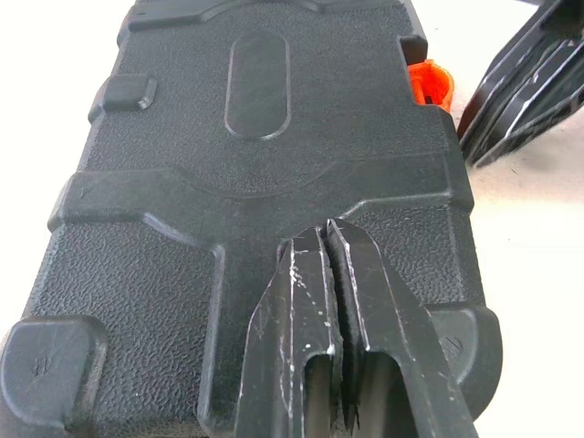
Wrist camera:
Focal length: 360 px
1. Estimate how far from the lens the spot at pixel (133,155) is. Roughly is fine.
Roughly 12 centimeters.
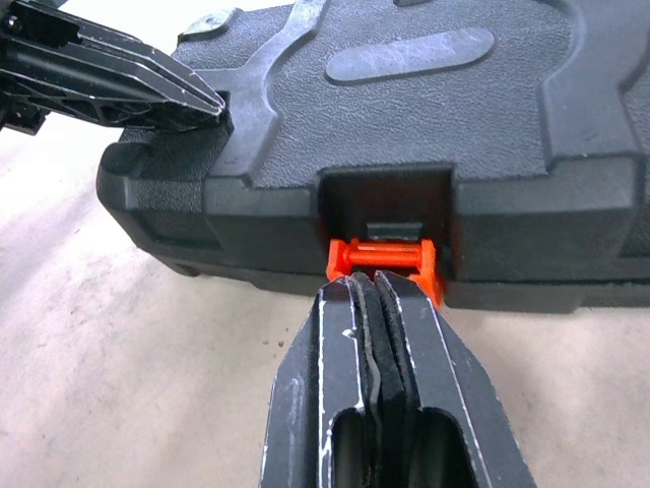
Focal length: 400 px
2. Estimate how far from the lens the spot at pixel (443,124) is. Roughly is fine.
Roughly 11 centimeters.
